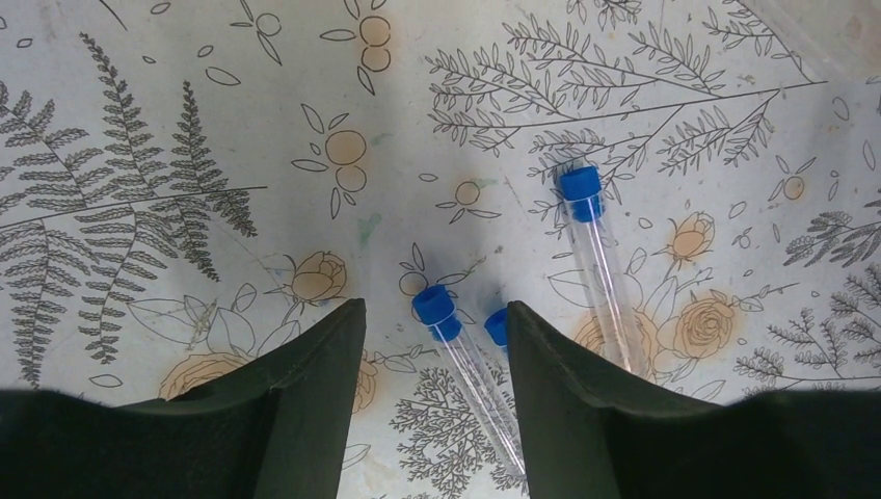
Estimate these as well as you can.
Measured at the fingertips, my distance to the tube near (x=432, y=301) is 0.3 centimetres.
